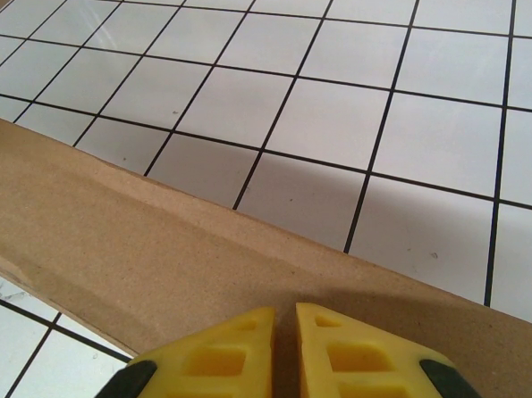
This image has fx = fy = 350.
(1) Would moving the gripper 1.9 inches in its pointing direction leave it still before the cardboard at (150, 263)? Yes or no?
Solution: No.
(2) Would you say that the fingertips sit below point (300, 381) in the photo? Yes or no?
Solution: No.
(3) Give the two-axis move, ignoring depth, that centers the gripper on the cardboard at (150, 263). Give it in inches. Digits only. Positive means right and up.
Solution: [-1.7, 0.2]
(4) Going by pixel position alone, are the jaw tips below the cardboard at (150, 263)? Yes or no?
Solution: Yes.
